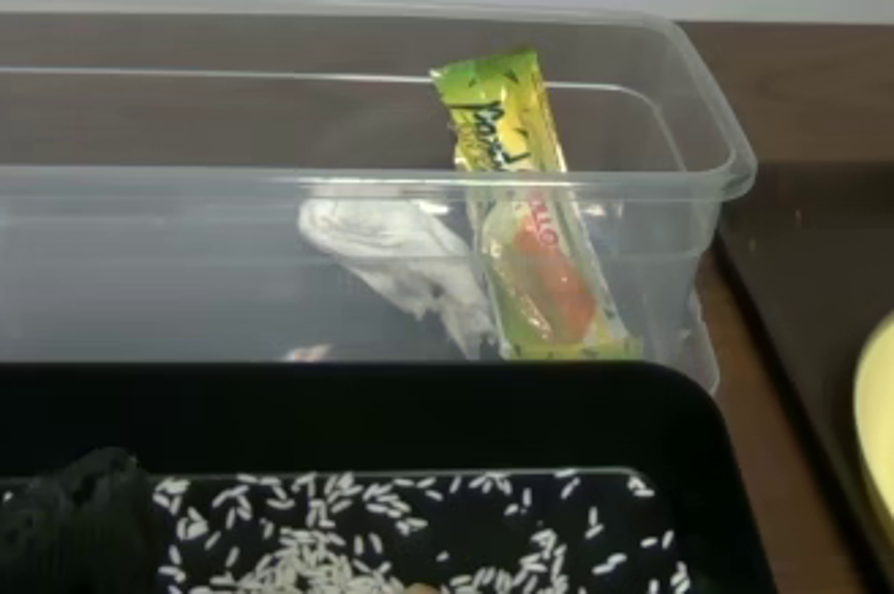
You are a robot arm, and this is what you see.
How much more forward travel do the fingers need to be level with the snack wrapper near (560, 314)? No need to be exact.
About 0.17 m.
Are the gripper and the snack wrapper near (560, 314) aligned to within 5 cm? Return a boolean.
False
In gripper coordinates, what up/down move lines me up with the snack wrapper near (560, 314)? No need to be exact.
0.10 m down.
